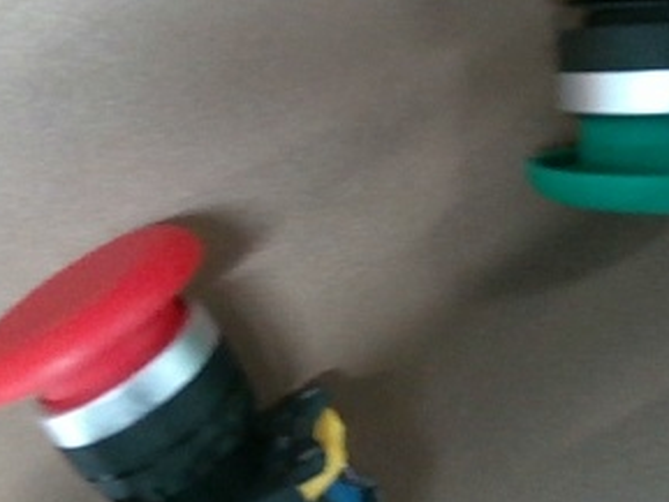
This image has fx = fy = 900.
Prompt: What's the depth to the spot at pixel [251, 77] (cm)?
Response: Approx. 14.1 cm

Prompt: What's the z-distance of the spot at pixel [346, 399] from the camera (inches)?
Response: Approx. 6.1 in

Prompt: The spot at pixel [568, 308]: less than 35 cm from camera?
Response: Yes

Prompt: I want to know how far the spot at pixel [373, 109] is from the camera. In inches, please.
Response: Approx. 5.6 in

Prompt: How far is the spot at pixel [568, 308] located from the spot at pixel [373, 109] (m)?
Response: Approx. 0.047 m

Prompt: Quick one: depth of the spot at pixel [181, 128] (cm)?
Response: Approx. 14.3 cm

